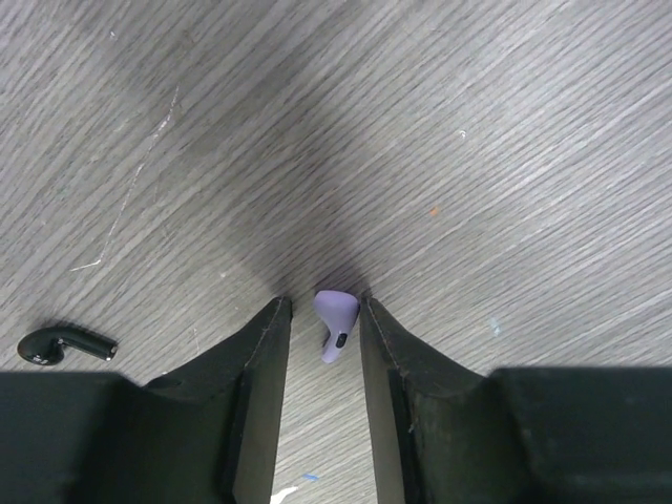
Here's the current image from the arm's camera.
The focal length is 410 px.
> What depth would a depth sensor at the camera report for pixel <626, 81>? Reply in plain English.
The depth of pixel <626, 81> is 116mm.
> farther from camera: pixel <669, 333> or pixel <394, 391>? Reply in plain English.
From the camera's viewpoint, the farther of pixel <669, 333> and pixel <394, 391> is pixel <669, 333>.
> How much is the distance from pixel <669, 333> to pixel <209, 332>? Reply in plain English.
Measured point to point, pixel <669, 333> and pixel <209, 332> are 175mm apart.
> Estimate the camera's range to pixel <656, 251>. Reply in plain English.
The distance from the camera to pixel <656, 251> is 140mm.
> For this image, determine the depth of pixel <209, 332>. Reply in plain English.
Along the camera's viewing axis, pixel <209, 332> is 157mm out.
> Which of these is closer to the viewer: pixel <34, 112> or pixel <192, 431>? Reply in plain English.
In this photo, of pixel <34, 112> and pixel <192, 431>, the one closer to the camera is pixel <192, 431>.
